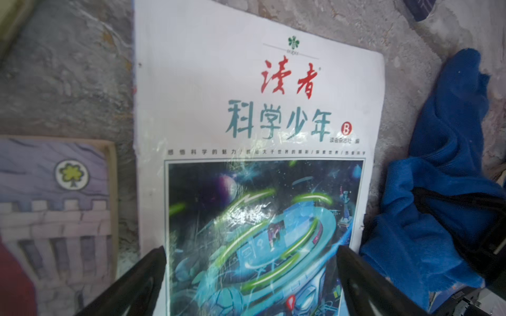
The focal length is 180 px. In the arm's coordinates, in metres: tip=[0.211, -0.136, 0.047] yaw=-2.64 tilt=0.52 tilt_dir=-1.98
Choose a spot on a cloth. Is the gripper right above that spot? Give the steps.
Cloth: pixel (408, 249)
Where the gripper would land: (231, 223)
Gap right in the image: about 0.148 m
Gap up in the image: about -0.036 m
Image right, in the arm's axes = (cos(yaw), sin(yaw)) = (cos(-2.64), sin(-2.64)) = (-0.877, -0.481)
Image up, in the arm's axes = (-sin(yaw), cos(yaw)) = (0.481, -0.877)
Move = gap right * image right + gap up * image up = 0.148 * (-0.877, -0.481) + (-0.036) * (0.481, -0.877) = (-0.147, -0.040) m
Target = tip + move = (0.211, -0.136) + (-0.147, -0.040) = (0.064, -0.176) m
Distance to move = sqrt((-0.147)^2 + (-0.040)^2) = 0.152 m
Lined up (within 0.02 m)? 0.152 >= 0.02, so no
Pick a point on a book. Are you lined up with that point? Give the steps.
Book: pixel (259, 99)
Where the gripper would land: (231, 223)
Gap right in the image: about 0.021 m
Gap up in the image: about 0.081 m
Image right, in the arm's axes = (cos(yaw), sin(yaw)) = (cos(-2.64), sin(-2.64)) = (-0.877, -0.481)
Image up, in the arm's axes = (-sin(yaw), cos(yaw)) = (0.481, -0.877)
Move = gap right * image right + gap up * image up = 0.021 * (-0.877, -0.481) + 0.081 * (0.481, -0.877) = (0.021, -0.081) m
Target = tip + move = (0.211, -0.136) + (0.021, -0.081) = (0.232, -0.217) m
Distance to move = sqrt(0.021^2 + (-0.081)^2) = 0.084 m
Lined up (within 0.02 m)? 0.084 >= 0.02, so no
